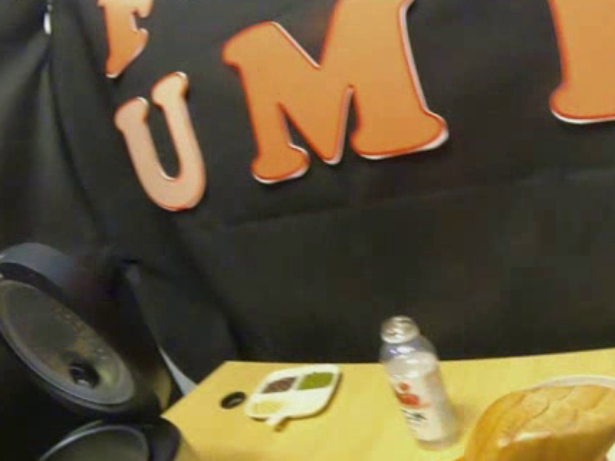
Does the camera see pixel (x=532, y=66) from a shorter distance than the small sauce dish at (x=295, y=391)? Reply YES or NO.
YES
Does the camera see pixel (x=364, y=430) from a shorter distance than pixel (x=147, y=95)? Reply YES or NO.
YES
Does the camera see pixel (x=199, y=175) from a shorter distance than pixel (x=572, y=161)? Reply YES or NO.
NO
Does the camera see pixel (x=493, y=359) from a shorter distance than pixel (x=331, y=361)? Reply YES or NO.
YES
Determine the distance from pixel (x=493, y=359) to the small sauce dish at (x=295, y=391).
Roughly 345 millimeters.
